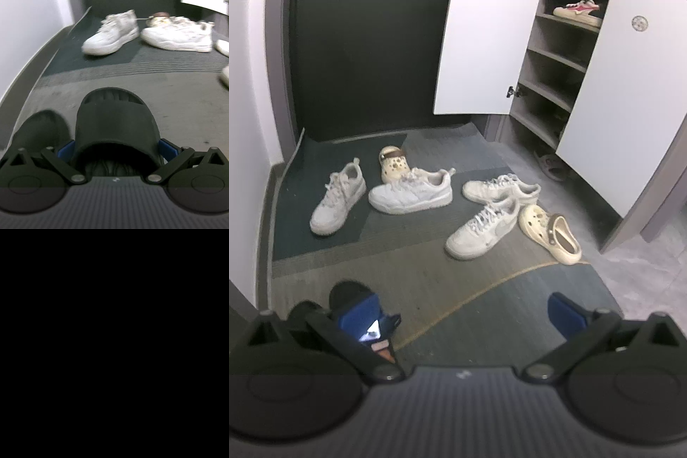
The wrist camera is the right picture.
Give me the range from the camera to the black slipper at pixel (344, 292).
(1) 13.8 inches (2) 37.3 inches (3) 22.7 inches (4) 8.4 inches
3
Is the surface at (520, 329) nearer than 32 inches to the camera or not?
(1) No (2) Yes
2
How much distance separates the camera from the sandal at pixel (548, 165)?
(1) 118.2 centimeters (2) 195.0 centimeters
1
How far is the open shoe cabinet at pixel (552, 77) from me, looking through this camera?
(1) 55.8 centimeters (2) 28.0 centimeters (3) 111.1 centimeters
3
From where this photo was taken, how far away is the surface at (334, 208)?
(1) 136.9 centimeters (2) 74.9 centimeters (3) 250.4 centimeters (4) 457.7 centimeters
2
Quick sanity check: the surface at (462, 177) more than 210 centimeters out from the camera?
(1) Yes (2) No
2
